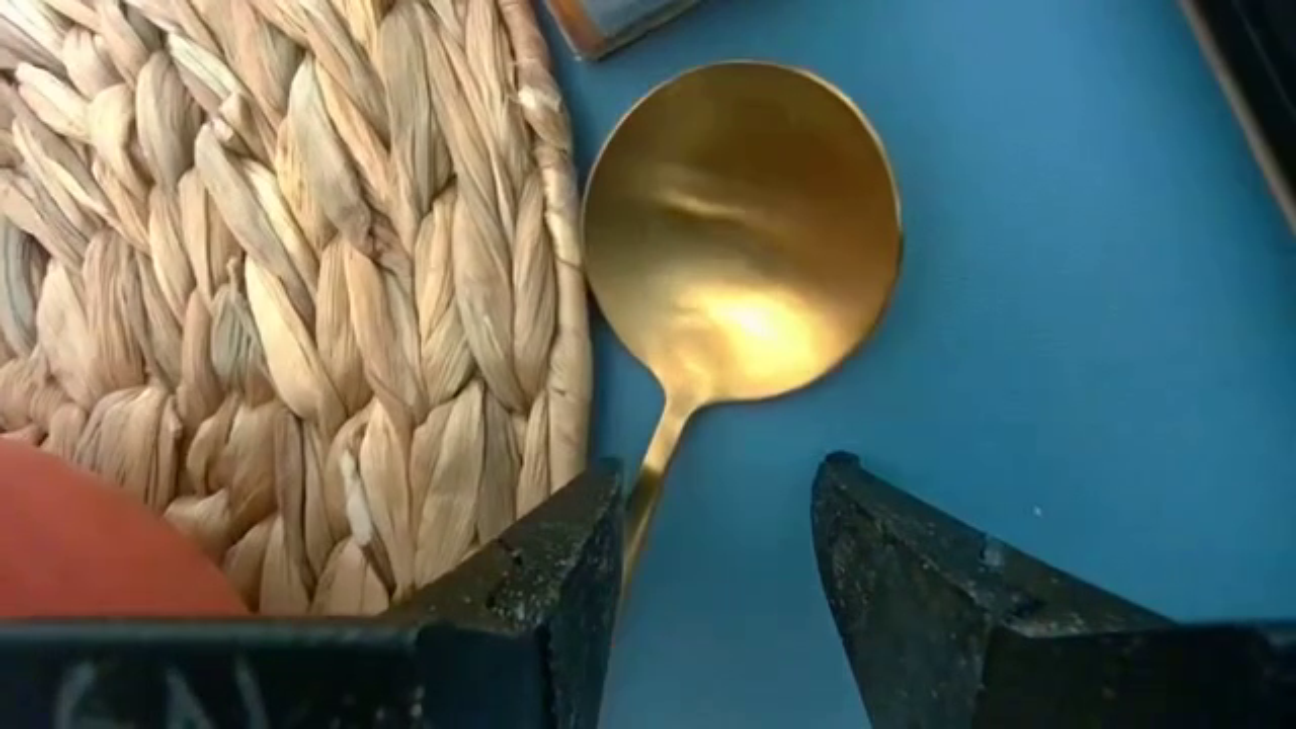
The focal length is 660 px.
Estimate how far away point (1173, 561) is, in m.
0.095
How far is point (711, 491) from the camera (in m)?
0.111
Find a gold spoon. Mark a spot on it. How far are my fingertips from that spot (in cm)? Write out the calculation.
Where the fingertips would meet: pixel (714, 480), depth ~ 10.9 cm
Gold spoon: pixel (744, 201), depth ~ 10.5 cm
Forward = object depth - fingertip depth = 10.5 - 10.9 = -0.4 cm
Right of the fingertips ~ 0.4 cm
Down from the fingertips ~ -4.6 cm
Distance = sqrt(forward**2 + right**2 + down**2) = sqrt((-0.4)**2 + 0.4**2 + (-4.6)**2) = 4.6 cm
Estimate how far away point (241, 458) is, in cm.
12.0
